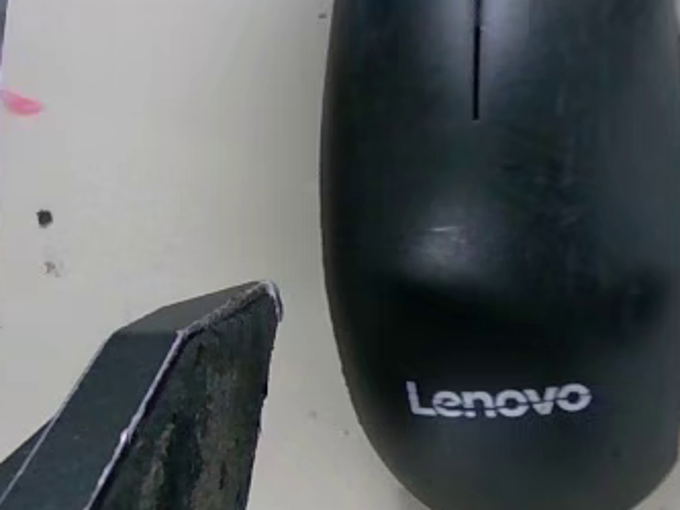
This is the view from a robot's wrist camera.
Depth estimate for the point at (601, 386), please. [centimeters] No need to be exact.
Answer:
11
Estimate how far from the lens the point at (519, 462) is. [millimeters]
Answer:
114
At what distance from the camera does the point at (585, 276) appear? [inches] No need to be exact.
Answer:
4
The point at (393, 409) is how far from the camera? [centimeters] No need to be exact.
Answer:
12
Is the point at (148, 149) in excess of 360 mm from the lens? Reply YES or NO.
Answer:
NO
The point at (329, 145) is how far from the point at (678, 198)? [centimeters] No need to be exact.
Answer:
6
